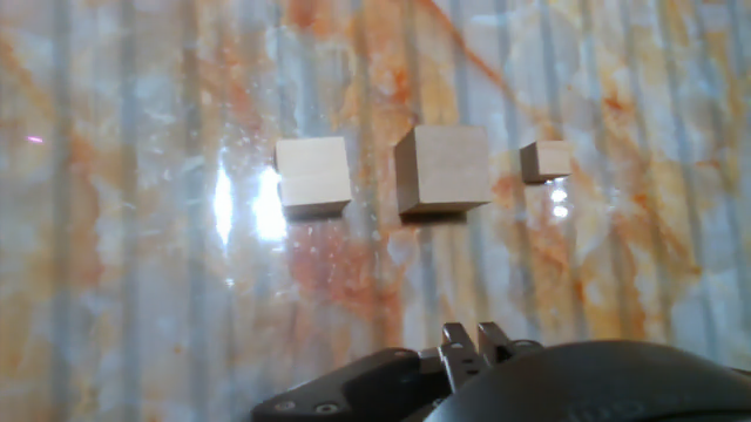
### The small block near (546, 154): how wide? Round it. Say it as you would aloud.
four centimetres

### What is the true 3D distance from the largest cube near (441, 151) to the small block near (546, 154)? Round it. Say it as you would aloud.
eleven centimetres

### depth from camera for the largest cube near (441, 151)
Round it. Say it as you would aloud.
thirty-nine centimetres

